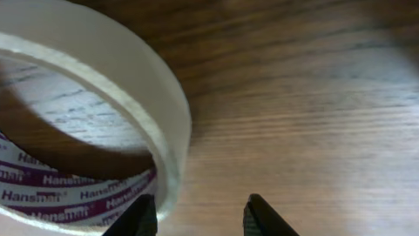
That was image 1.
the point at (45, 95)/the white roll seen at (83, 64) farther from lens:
the point at (45, 95)
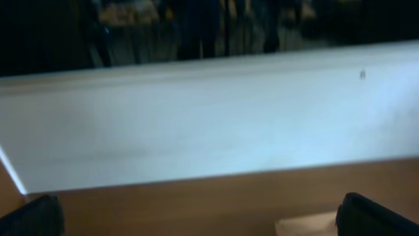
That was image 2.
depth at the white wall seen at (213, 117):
81.3 centimetres
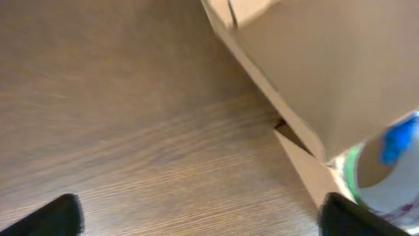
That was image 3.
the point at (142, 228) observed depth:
26.7 centimetres
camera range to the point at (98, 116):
24.5 centimetres
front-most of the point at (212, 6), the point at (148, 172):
the point at (212, 6)
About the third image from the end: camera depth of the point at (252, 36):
8.3 centimetres
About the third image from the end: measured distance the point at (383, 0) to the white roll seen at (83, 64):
7.7 centimetres
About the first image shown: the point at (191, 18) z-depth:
8.1 centimetres
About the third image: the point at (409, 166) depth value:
24.4 centimetres
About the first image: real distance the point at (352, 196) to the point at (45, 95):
13.3 centimetres
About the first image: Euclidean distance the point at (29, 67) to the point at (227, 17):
7.1 centimetres
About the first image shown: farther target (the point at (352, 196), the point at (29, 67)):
the point at (352, 196)
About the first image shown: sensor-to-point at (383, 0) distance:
7.3 centimetres
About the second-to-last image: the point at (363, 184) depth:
89.3 centimetres
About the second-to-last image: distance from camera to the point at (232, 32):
76.1 centimetres
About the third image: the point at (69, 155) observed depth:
24.9 centimetres
